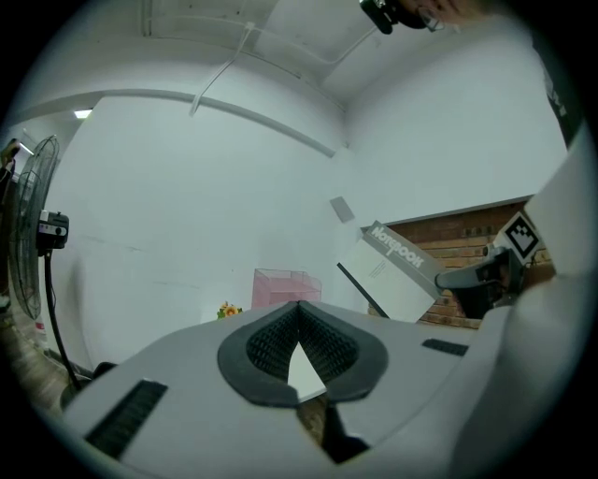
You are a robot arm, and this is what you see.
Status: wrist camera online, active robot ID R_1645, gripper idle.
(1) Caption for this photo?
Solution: Fisheye gripper view of a white-walled room
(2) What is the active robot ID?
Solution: R_1645
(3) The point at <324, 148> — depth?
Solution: That's 44.3 inches.
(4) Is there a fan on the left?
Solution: Yes, a fan with a wire guard is at the left edge.
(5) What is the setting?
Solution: It is an indoor room with plain white walls and a section of brick-patterned surface.
